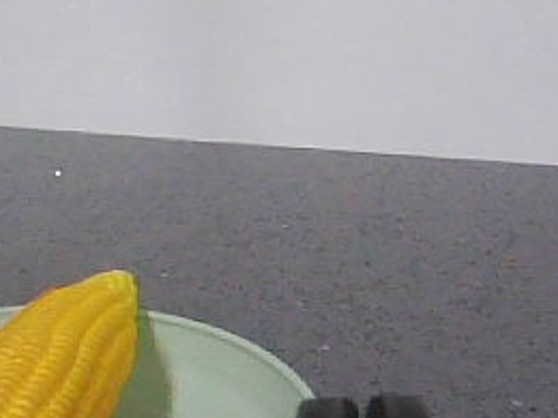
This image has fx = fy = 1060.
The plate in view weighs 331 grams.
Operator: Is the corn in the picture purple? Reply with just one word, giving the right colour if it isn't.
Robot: Yellow
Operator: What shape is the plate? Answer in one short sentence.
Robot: The plate looks round, with a curved rim.
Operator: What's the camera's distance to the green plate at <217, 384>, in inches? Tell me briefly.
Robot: 13.9 inches, roughly.
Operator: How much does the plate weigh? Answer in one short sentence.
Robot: The plate weighs 331 grams.
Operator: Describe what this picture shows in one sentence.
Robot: A yellow ear of corn rests on a pale green plate on a speckled grey surface, with a plain whitish wall behind and dark gripper tips at the bottom edge.
